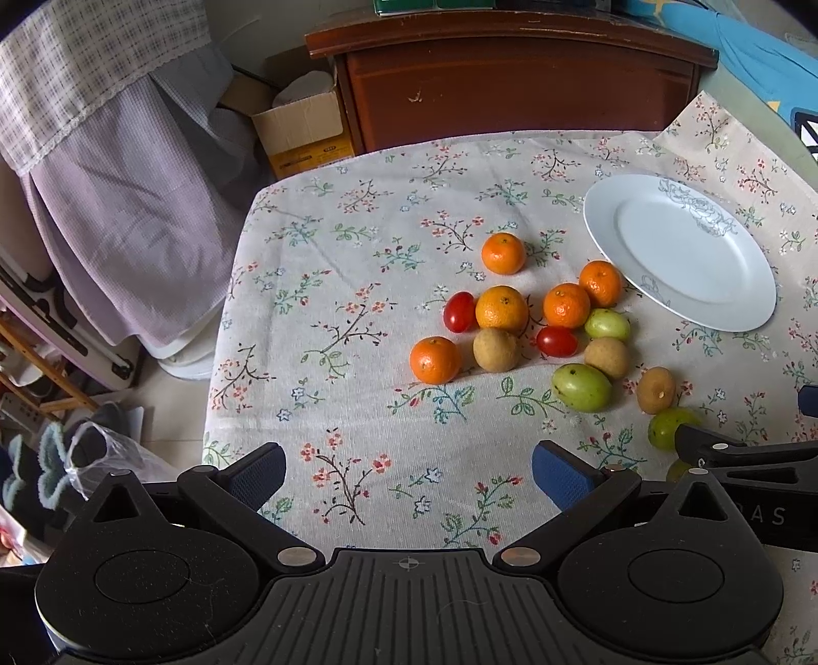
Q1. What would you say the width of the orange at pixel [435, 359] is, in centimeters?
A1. 3.2 centimeters

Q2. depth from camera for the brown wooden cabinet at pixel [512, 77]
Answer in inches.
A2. 12.7 inches

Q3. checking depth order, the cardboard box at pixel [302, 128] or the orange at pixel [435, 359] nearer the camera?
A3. the orange

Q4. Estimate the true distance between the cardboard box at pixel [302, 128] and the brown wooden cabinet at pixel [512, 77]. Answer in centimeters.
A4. 29.3 centimeters

